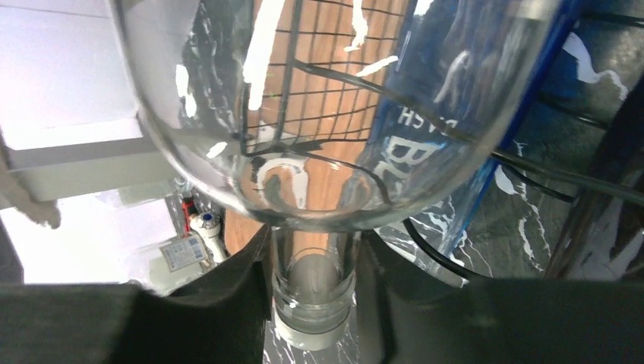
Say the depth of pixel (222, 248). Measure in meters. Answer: ~0.581 m.
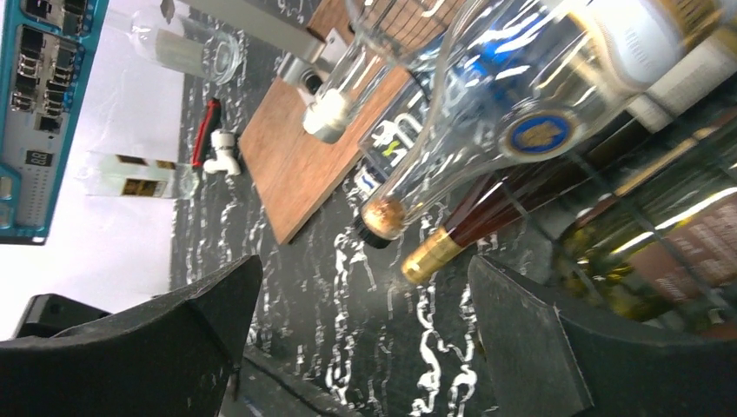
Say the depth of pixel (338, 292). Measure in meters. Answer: ~0.494 m.
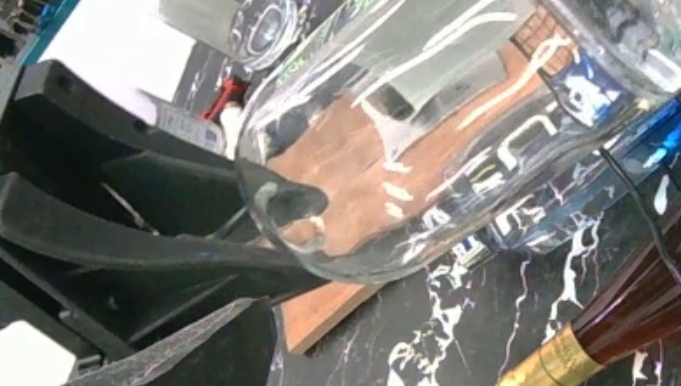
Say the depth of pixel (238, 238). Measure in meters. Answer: ~0.326 m.
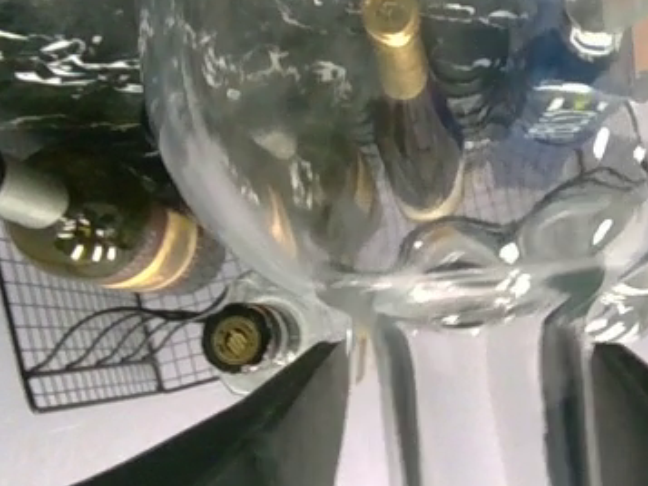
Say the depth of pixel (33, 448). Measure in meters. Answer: ~0.596 m.
